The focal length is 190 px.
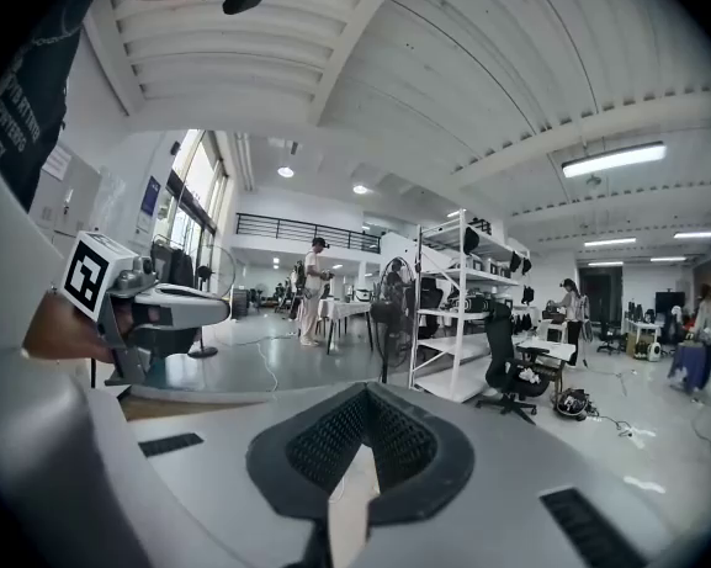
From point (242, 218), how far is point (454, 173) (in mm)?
7242

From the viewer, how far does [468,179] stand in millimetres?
2056

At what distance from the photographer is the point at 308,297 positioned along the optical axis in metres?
3.011

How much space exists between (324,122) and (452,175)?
6.041 ft

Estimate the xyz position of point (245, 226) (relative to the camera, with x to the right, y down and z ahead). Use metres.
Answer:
(-4.222, -2.244, 6.529)

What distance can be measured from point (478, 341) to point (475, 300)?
69.0 cm

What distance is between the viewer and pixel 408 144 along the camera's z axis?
1.917 m

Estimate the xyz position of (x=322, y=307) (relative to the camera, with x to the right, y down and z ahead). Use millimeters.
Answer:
(-561, 391, 3088)

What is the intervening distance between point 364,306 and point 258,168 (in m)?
6.520

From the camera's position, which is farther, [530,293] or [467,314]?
[530,293]

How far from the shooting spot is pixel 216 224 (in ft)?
16.835

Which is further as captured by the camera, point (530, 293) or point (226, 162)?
point (226, 162)

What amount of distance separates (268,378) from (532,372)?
100.00 inches

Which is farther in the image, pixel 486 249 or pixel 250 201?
pixel 250 201

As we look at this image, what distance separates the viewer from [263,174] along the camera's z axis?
6.168 metres

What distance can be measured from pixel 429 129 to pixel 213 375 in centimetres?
340.6

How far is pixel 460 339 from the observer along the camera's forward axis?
1.479 metres

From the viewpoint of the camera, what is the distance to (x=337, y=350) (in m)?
2.769

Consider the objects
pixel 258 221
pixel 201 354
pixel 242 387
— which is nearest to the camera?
pixel 242 387

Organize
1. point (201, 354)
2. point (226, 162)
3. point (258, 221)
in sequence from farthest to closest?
1. point (258, 221)
2. point (226, 162)
3. point (201, 354)

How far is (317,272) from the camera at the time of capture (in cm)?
301.1

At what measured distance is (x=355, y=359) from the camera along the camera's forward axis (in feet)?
7.908

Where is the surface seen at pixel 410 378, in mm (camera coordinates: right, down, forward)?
(638, 1105, 1955)
